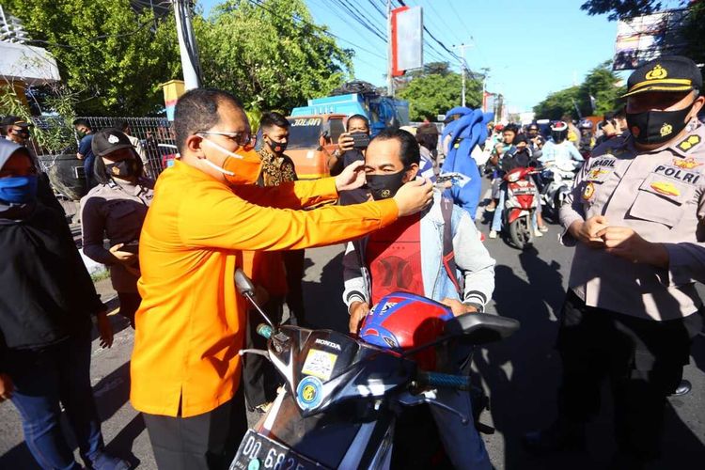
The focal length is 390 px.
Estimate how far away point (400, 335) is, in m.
1.36
